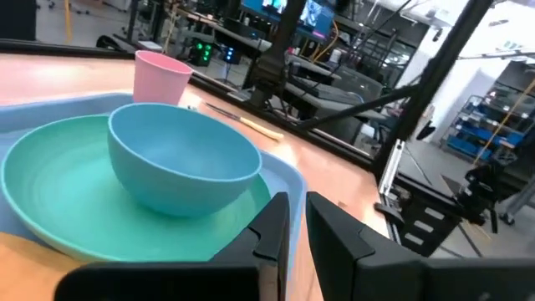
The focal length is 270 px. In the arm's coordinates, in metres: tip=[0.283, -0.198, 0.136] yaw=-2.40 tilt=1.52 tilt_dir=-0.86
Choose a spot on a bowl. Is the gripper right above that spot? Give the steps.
Bowl: pixel (186, 162)
Going straight down, the gripper lands: below the image
Offset right in the image ≈ -0.064 m
Offset up in the image ≈ 0.197 m
Image right, in the arm's axes = (cos(yaw), sin(yaw)) = (cos(-2.40), sin(-2.40)) = (-0.737, -0.675)
Image up, in the arm's axes = (-sin(yaw), cos(yaw)) = (0.675, -0.737)
Move = offset right × image right + offset up × image up = -0.064 × (-0.737, -0.675) + 0.197 × (0.675, -0.737) = (0.180, -0.102) m
Target = tip + move = (0.283, -0.198) + (0.180, -0.102) = (0.463, -0.300) m
Length of the move = √(0.180² + (-0.102)²) = 0.207 m
Lined up (within 0.02 m)? 0.207 ≥ 0.02, so no
